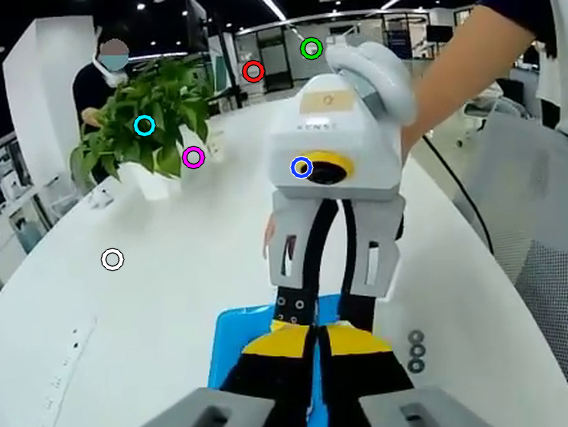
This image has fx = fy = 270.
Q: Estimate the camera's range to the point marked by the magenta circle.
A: 36.9 inches
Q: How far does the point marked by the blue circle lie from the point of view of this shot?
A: 5.2 inches
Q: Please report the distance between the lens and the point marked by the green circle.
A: 202.7 inches
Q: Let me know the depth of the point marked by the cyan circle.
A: 19.7 inches
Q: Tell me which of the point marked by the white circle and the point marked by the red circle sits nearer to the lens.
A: the point marked by the white circle
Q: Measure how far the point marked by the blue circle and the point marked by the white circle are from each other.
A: 19.9 inches
